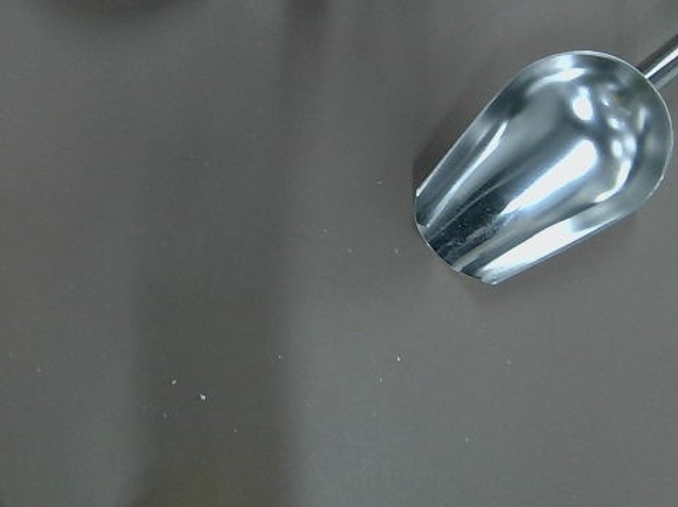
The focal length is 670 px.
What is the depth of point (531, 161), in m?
0.378
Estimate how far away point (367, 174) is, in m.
0.402
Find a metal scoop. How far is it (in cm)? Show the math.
Location: (565, 152)
Endpoints: (578, 50), (653, 191)
Size in the image = √((653 - 578)² + (191 - 50)²) = 160 px
True size ≈ 8.5 cm
Distance = focal length · true size / size in the image = 670 · 8.5 / 160 = 35.6 cm
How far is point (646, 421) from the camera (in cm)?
39.0
